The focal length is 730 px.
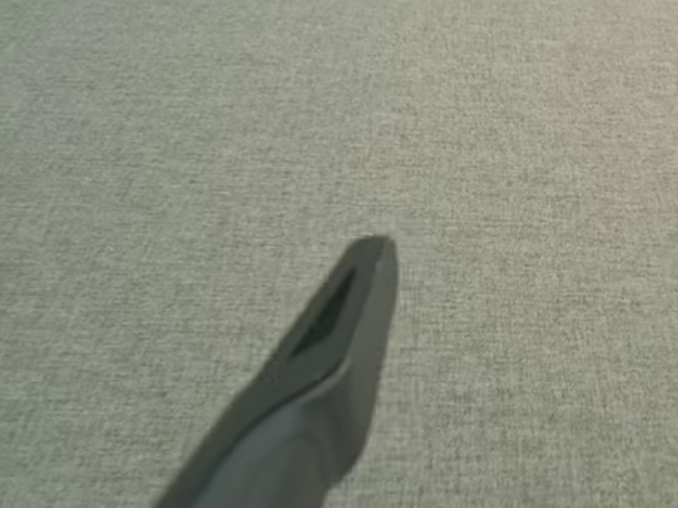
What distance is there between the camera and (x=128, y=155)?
252 mm

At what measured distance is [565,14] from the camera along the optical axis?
0.311 metres

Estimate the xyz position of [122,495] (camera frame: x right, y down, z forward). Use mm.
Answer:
(-46, 53, 175)

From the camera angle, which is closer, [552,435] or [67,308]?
[552,435]

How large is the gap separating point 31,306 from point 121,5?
160mm

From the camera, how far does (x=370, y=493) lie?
0.168 metres

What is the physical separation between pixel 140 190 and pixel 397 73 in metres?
0.103

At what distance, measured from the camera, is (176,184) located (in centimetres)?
24.1

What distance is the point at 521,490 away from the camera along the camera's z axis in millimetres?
164

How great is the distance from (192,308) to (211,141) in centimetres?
7.1

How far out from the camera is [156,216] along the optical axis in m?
0.231

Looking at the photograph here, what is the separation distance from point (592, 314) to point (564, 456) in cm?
4.4

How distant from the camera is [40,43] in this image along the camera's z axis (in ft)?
0.997

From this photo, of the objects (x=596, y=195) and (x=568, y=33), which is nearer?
(x=596, y=195)

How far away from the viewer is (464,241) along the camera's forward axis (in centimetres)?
21.5

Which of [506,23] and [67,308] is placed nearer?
[67,308]

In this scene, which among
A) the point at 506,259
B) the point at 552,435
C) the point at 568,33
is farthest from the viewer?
the point at 568,33

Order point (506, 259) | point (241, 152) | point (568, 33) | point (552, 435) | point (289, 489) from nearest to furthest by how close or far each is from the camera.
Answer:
point (289, 489) < point (552, 435) < point (506, 259) < point (241, 152) < point (568, 33)

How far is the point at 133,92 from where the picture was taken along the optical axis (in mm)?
278

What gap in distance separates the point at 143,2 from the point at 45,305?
162 millimetres

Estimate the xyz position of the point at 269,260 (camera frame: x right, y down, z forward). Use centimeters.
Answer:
(-1.9, 0.2, 21.6)

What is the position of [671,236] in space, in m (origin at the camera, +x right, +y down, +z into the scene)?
(0.101, -0.005, 0.210)

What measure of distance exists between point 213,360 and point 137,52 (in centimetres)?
15.1
